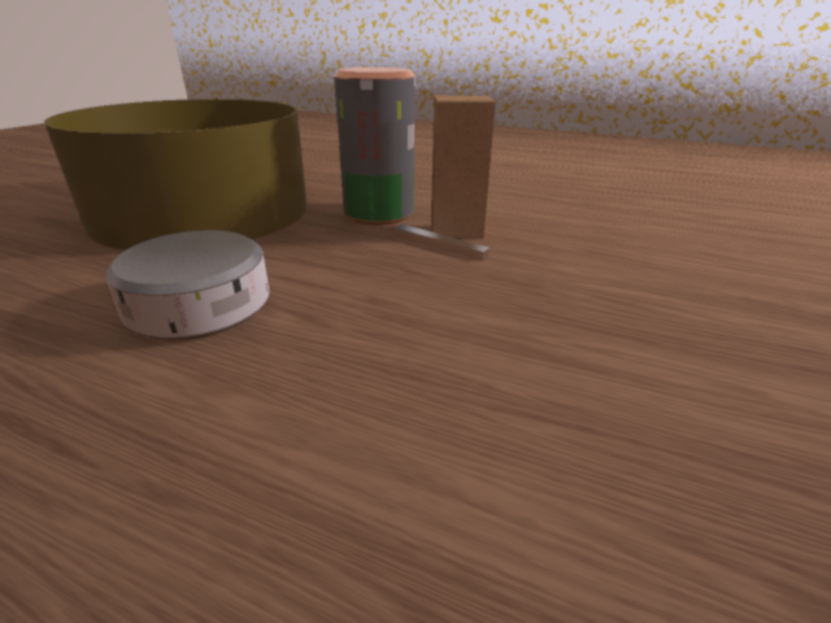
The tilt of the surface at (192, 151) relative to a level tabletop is 90°.
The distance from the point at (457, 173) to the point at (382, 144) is 6.8 cm.
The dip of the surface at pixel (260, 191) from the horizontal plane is 89°.
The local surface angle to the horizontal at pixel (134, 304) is 90°.
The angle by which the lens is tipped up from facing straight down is 59°.
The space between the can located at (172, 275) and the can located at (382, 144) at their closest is 12.6 cm.
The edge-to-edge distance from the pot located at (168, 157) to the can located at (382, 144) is 3.7 cm.
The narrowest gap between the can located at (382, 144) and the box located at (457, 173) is 2.3 cm.
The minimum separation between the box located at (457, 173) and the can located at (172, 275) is 14.5 cm.
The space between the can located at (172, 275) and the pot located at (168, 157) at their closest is 5.2 cm.
